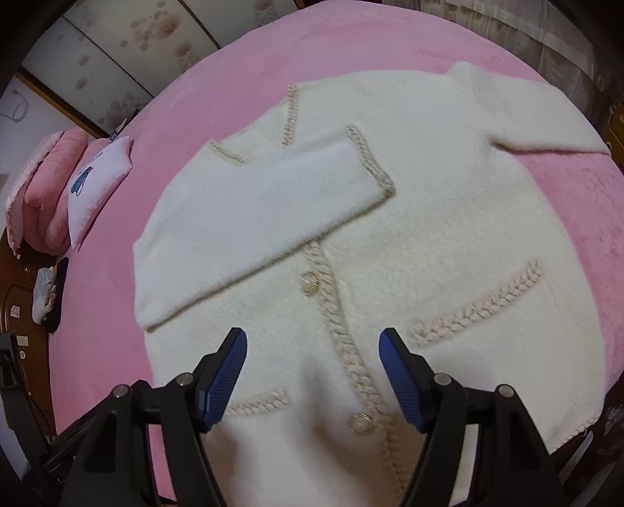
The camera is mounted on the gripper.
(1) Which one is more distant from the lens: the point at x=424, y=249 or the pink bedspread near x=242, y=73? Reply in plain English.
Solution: Looking at the point at x=424, y=249 and the pink bedspread near x=242, y=73, the one further back is the pink bedspread near x=242, y=73.
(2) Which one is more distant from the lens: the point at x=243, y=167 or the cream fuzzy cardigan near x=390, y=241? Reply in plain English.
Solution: Looking at the point at x=243, y=167 and the cream fuzzy cardigan near x=390, y=241, the one further back is the point at x=243, y=167.
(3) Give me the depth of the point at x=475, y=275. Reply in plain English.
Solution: From the viewpoint of this photo, the point at x=475, y=275 is 15.4 cm away.
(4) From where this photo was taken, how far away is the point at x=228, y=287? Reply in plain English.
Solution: Seen from the camera, the point at x=228, y=287 lies at a depth of 22.6 cm.
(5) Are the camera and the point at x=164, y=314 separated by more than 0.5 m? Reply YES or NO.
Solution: NO
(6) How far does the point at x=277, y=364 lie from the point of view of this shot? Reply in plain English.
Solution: From where the picture was taken, the point at x=277, y=364 is about 18.7 cm away.
